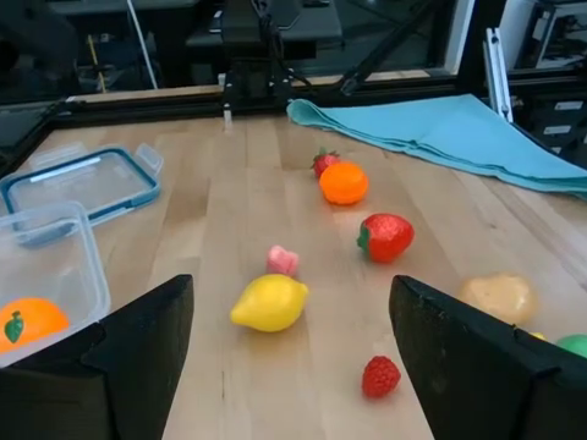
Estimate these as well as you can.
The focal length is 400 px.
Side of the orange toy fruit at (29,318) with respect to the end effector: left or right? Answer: left
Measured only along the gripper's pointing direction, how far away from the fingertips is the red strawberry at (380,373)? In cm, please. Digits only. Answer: 11.7
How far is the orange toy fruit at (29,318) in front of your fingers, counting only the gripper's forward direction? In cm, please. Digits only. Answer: 14.0
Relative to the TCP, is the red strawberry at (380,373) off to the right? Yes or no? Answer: yes
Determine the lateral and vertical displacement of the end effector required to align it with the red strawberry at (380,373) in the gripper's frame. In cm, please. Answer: 7.1 to the right, 12.8 down
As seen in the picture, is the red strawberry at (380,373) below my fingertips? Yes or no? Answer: yes
